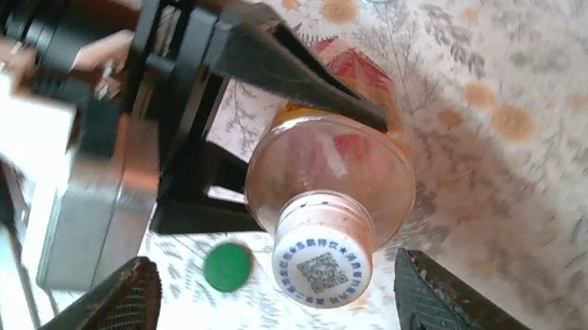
- A person facing toward the camera: which side of the printed code @ column 323, row 274 is the dark green cap @ column 227, row 263 on for them, right or left?
= right
- Suppose a coordinate system puts the dark green cap @ column 227, row 263 at a higher x than the printed code @ column 323, row 274. Toward which image side, right or left, does x increase?
= left
